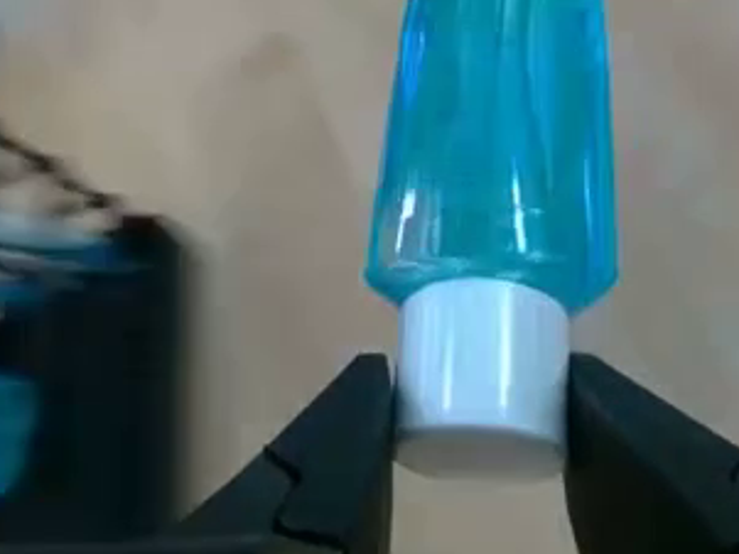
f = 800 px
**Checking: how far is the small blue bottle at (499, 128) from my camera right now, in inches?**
4.4 in

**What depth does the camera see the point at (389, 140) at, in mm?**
120 mm

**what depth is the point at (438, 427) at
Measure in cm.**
9.5 cm

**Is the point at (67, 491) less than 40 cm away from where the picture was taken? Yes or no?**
Yes

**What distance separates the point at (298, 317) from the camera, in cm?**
23.3 cm

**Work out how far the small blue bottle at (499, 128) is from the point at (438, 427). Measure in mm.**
43 mm

